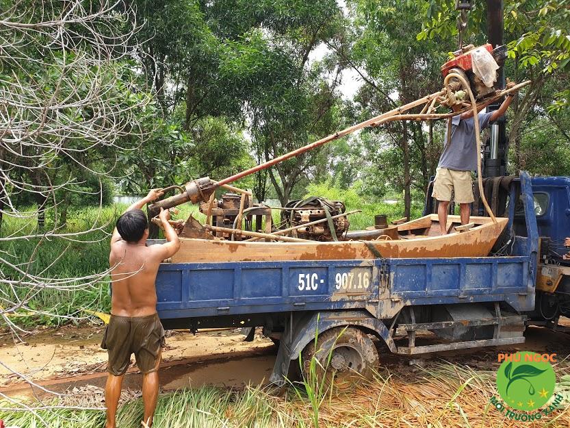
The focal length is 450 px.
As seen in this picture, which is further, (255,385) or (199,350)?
(199,350)

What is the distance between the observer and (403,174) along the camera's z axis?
15.9 metres

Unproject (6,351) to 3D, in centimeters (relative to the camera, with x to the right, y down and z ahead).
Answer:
(-337, 167, 542)

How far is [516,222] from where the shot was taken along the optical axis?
5.17m

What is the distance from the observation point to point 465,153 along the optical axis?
509 centimetres

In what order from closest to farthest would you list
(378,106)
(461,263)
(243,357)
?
(461,263)
(243,357)
(378,106)

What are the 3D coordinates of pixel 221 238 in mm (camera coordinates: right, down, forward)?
(-613, 237, 4309)

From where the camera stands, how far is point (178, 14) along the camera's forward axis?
7.99 m

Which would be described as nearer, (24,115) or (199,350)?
(24,115)

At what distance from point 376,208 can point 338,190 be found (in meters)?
1.84

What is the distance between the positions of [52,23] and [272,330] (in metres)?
3.08

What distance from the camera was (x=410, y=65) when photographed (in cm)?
1187

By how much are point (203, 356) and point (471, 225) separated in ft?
11.2

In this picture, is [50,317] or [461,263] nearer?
[461,263]

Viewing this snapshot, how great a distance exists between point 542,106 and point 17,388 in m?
14.6

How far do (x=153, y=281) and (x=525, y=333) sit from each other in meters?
5.22

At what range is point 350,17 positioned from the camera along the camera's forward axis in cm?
1312

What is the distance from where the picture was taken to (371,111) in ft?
44.7

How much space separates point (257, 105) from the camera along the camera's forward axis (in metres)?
9.30

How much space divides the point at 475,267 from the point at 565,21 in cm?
376

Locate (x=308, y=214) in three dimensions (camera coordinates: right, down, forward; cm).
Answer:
(24, 0, 465)

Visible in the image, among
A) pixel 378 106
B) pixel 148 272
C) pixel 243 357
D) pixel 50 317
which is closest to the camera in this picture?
pixel 148 272

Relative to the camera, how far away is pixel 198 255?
3799 mm
